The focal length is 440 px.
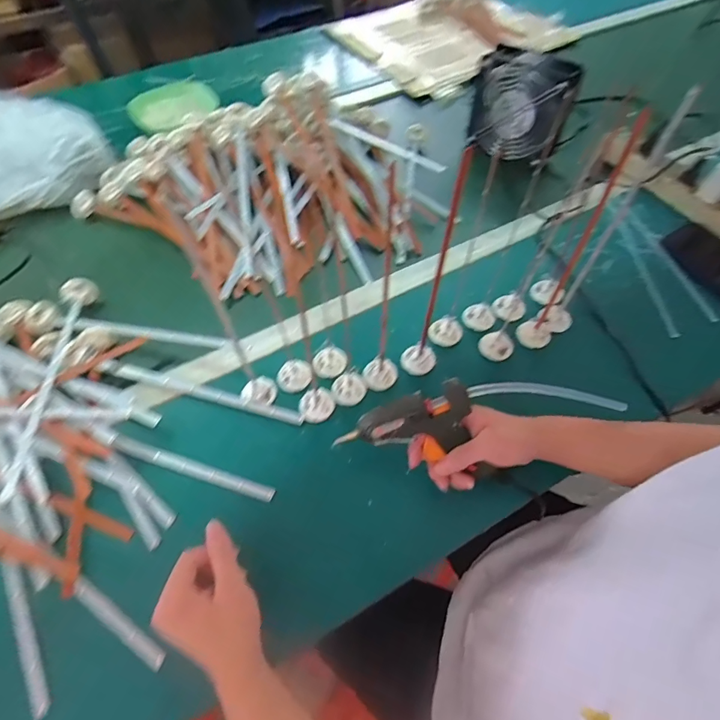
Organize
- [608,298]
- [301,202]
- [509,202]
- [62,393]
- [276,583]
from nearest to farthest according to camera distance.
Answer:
[276,583] < [62,393] < [608,298] < [301,202] < [509,202]

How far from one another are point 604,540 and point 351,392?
27.9 cm

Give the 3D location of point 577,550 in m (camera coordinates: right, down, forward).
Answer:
(0.194, 0.171, 0.396)

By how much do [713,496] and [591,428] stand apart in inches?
6.15

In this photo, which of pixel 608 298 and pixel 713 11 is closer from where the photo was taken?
pixel 608 298

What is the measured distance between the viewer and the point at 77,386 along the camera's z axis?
513 millimetres

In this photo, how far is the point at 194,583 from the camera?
36.1cm

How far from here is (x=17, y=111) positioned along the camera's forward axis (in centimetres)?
67.6

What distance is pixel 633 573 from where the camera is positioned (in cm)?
30.7

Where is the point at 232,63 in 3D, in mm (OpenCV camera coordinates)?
(-342, -798, 1193)

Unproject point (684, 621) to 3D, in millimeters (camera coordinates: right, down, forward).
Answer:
(181, 146, 247)

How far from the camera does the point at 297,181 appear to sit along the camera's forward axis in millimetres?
682

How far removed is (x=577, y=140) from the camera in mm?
883

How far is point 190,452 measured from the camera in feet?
1.63

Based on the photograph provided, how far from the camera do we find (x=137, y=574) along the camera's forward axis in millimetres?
431

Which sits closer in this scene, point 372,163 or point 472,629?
point 472,629

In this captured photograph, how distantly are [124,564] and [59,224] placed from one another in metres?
0.54

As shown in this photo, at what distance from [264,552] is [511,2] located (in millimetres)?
1446

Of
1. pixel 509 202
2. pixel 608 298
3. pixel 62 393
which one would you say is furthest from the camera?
pixel 509 202

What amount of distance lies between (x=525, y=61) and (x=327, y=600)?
31.75 inches

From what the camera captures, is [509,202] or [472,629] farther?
[509,202]

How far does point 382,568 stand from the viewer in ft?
1.43

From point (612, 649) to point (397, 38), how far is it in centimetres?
130.2
